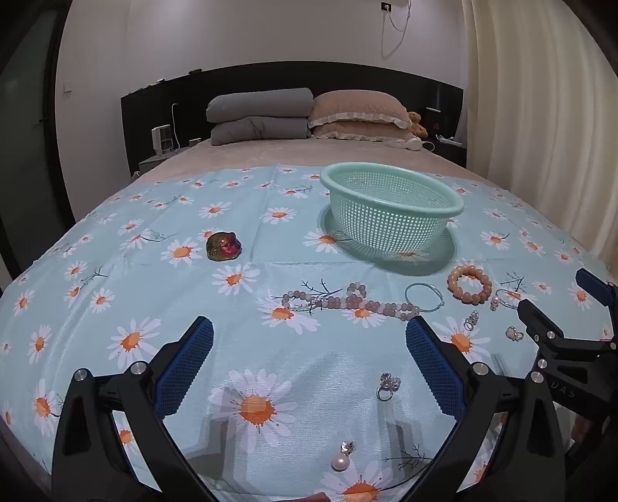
Where along the depth axis is pixel (x=341, y=99), counting from the camera? About 126 centimeters
Need the closer of pixel (x=252, y=431) and pixel (x=289, y=61) to the camera. Pixel (x=252, y=431)
Depth to pixel (x=254, y=441), please. About 12 centimeters
Please tell me the depth of pixel (x=142, y=116) as seen from the camera. About 142 centimeters
what is distance of pixel (x=416, y=85) to the camera About 144 centimeters
Range to pixel (x=345, y=207)? About 28 centimeters
how far away is pixel (x=416, y=85) from pixel (x=252, y=431) About 218 centimeters
Determine the distance from pixel (x=254, y=441) to pixel (x=341, y=99). About 158 centimeters
